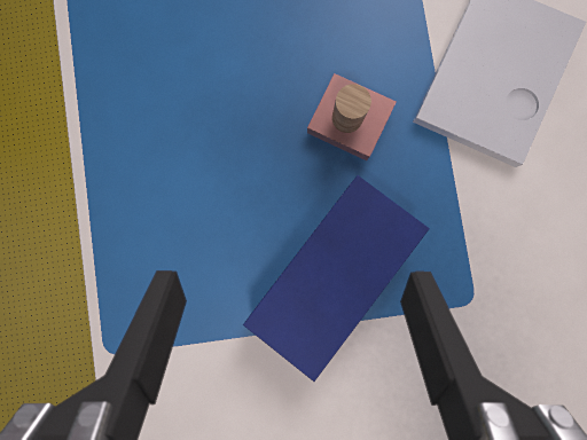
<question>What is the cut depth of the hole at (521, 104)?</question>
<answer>0.3 cm</answer>
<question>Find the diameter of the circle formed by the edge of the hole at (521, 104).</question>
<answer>3.4 cm</answer>
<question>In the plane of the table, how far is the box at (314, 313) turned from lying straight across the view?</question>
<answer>52°</answer>
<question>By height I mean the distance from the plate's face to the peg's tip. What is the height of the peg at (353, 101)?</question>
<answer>4.0 cm</answer>
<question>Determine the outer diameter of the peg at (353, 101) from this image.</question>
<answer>3.2 cm</answer>
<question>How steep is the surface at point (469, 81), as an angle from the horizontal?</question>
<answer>0°</answer>
